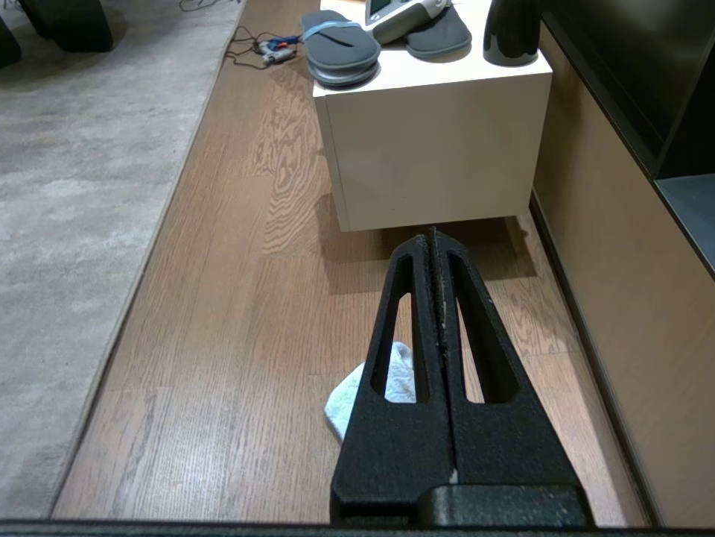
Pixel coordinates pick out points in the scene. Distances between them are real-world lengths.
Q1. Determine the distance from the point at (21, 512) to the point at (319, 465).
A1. Between the point at (21, 512) and the point at (319, 465), the distance is 481 millimeters.

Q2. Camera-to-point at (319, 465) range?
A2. The camera sees the point at (319, 465) at a depth of 761 millimeters.

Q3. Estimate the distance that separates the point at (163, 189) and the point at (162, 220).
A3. The segment joining the point at (163, 189) and the point at (162, 220) has a length of 124 millimeters.

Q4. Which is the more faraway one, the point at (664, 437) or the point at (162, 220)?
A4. Measured from the camera, the farther of the point at (664, 437) and the point at (162, 220) is the point at (162, 220).

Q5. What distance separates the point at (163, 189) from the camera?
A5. The point at (163, 189) appears at a camera distance of 1294 millimeters.

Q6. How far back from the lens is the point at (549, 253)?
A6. From the lens, the point at (549, 253) is about 980 millimeters away.

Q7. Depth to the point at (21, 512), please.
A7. Seen from the camera, the point at (21, 512) lies at a depth of 789 millimeters.

